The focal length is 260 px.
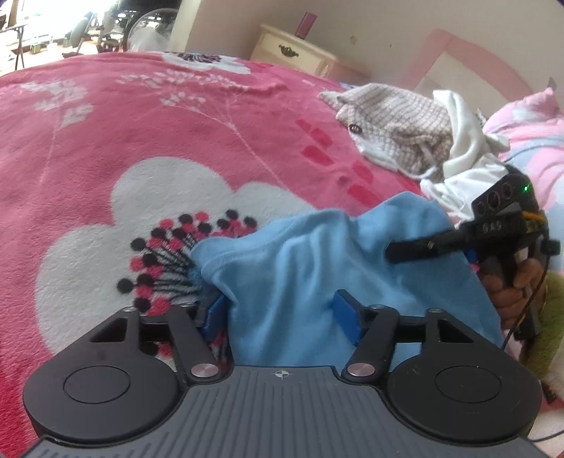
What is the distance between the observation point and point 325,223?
20.1 cm

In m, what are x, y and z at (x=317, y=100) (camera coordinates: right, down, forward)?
(0.071, -0.277, 0.506)

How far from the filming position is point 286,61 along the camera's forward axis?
1112 millimetres

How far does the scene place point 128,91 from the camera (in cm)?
24.9

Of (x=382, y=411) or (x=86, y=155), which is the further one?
(x=86, y=155)

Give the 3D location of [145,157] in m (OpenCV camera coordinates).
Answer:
(-0.119, -0.064, 0.198)

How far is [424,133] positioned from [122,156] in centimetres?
50.4

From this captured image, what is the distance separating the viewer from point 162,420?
1.64 inches

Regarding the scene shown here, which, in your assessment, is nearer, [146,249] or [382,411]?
[382,411]

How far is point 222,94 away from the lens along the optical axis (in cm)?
34.5

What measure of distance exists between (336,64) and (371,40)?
0.47 metres

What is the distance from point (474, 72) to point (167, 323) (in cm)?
141.8

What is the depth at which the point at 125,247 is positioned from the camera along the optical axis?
0.462ft

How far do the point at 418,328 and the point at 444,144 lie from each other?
0.48 m

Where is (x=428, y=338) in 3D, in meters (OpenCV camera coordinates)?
(0.047, 0.035, 0.072)

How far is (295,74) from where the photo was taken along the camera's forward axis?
599mm

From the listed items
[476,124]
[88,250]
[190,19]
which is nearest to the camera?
[88,250]

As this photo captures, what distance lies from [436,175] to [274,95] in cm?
34.7

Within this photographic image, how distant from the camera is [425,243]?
0.607ft

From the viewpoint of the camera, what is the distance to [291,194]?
0.829ft

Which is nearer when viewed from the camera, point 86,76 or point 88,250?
point 88,250

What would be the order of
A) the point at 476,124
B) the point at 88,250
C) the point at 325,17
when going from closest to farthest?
the point at 88,250 → the point at 476,124 → the point at 325,17

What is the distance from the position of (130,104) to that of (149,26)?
158.3 cm
